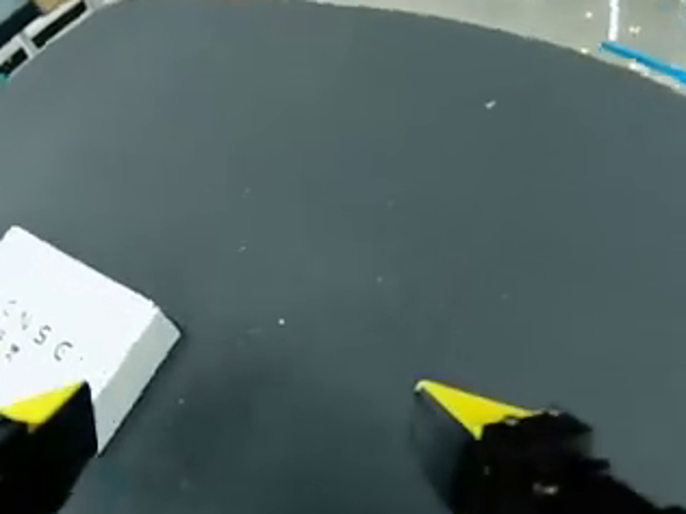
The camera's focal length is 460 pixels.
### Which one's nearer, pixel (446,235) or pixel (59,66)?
pixel (446,235)

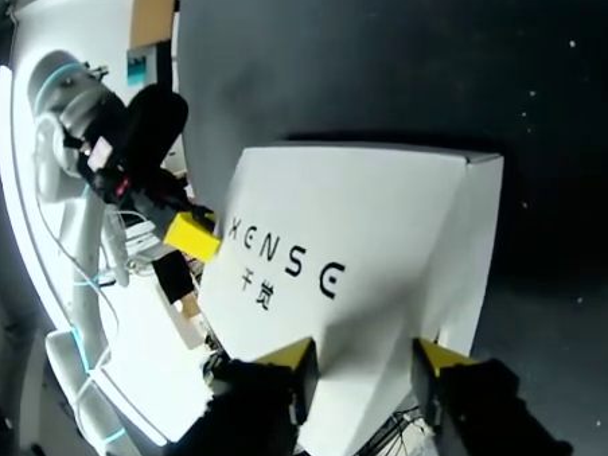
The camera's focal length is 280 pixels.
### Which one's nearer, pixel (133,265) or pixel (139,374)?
pixel (133,265)

